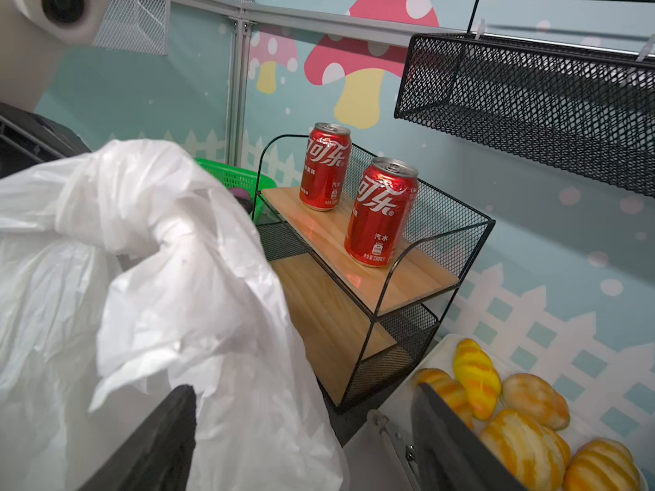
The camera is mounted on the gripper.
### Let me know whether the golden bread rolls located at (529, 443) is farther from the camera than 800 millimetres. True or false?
False

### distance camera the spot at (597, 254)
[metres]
It's roughly 0.435 metres from the lens.

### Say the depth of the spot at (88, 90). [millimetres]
Roughly 552 millimetres.

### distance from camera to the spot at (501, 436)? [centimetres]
That's 40.1 centimetres.

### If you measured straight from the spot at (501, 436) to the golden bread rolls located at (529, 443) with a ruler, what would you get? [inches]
My estimate is 1.1 inches.

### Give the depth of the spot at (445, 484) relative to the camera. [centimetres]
Approximately 8.3 centimetres.

